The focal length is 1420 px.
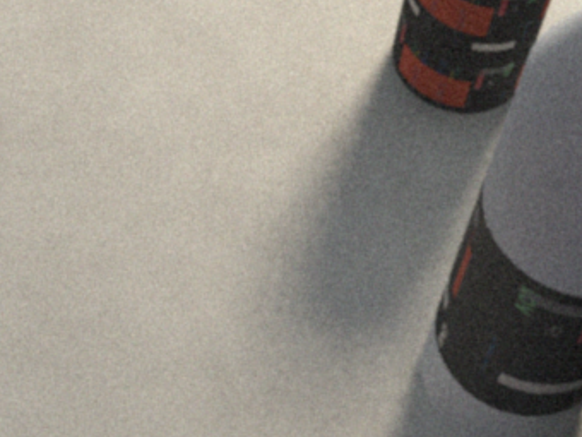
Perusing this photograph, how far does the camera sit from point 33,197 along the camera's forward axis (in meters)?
0.75

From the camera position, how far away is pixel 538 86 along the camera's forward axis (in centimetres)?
51.2

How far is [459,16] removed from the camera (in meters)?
0.73

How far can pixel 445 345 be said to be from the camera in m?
0.66
